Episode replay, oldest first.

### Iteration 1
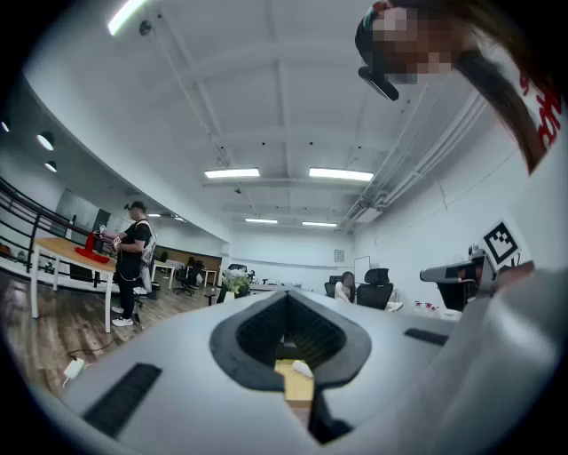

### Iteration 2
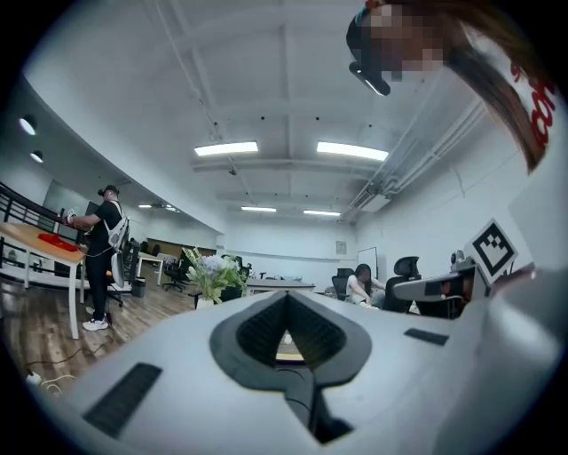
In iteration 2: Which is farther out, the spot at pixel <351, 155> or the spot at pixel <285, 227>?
spot at pixel <285, 227>
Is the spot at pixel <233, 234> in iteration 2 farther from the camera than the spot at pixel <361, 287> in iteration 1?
yep
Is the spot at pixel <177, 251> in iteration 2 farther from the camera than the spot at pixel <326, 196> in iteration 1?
yep
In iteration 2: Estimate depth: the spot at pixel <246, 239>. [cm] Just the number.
522
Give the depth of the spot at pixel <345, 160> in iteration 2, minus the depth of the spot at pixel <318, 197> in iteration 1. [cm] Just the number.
-130
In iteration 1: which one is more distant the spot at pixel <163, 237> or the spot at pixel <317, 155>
spot at pixel <163, 237>
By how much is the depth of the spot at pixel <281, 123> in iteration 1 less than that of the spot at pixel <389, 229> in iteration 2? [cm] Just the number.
104
